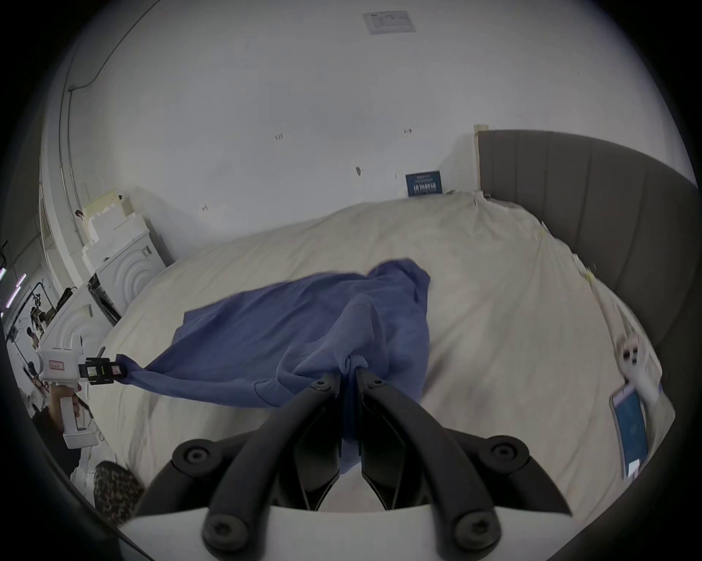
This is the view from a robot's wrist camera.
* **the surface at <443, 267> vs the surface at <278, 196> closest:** the surface at <443, 267>
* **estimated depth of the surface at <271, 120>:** 774 mm
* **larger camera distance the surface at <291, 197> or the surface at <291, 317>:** the surface at <291, 197>
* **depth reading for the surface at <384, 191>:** 970 mm
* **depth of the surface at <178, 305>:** 588 mm
